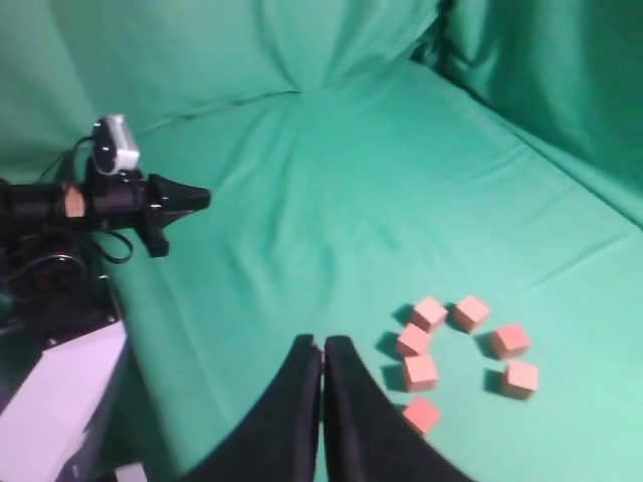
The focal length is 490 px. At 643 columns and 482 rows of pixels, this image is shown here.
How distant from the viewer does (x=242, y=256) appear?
70.8 cm

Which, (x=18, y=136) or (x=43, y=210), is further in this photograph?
(x=18, y=136)

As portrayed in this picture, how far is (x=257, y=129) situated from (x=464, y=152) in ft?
1.251

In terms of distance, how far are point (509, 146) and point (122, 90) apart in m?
0.680

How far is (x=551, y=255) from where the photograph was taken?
71.1cm

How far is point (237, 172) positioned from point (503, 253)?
44.5 cm

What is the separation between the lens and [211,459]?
0.069m

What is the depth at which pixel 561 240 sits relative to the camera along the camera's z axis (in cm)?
73.1

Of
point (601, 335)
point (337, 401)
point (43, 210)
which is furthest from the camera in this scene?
point (601, 335)

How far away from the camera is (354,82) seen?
3.432ft

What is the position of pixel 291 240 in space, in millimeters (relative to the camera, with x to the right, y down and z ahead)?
(-47, 26, 728)

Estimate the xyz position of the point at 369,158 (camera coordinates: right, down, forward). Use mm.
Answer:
(80, -114, 866)

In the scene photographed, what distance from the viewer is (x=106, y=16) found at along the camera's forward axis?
739mm

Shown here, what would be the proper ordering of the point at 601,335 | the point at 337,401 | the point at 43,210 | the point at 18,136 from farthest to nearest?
the point at 18,136 → the point at 601,335 → the point at 43,210 → the point at 337,401

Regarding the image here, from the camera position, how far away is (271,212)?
0.774 meters

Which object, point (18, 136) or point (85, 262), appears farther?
point (18, 136)

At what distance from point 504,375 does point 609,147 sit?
0.463 metres

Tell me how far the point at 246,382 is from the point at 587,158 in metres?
0.671

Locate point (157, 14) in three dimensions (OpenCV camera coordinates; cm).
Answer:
(-25.8, -32.3, 76.9)

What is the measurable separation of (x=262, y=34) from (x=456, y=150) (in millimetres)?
401

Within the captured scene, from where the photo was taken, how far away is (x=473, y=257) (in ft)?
2.312

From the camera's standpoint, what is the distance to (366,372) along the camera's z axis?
9.7cm

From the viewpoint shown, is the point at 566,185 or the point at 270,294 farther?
the point at 566,185
